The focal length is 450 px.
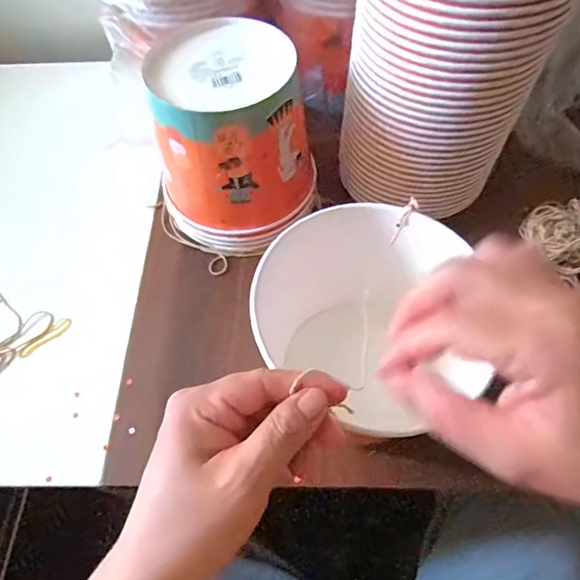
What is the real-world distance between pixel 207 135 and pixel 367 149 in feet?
0.650

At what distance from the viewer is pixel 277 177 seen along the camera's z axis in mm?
412

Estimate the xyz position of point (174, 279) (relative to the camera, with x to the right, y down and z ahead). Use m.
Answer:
(-0.121, -0.011, 0.468)

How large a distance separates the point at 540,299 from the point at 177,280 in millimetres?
368

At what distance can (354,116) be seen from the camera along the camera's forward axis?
0.468 metres

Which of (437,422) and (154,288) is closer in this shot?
(437,422)

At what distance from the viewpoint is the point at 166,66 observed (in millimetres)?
391

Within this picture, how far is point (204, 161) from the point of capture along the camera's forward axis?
0.385 meters

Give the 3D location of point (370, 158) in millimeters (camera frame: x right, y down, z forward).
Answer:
(89, -146, 493)

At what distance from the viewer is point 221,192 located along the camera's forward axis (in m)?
0.414

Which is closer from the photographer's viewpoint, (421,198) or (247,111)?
(247,111)

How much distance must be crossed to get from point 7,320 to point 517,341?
46.7 centimetres

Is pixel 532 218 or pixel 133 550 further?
pixel 532 218

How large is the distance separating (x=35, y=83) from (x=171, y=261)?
0.450m

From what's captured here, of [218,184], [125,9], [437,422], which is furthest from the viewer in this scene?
[125,9]

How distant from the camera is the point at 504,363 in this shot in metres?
0.160

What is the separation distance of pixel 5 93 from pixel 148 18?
1.189 feet

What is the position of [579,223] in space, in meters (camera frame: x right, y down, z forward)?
(0.288, -0.066, 0.445)

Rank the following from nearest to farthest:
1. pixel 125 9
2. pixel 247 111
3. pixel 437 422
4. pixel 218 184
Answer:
1. pixel 437 422
2. pixel 247 111
3. pixel 218 184
4. pixel 125 9

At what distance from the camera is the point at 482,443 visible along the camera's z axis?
171 millimetres

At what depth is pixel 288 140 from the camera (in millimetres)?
398

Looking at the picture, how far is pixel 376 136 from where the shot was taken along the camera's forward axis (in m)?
0.474

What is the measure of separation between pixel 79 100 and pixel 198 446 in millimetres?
718
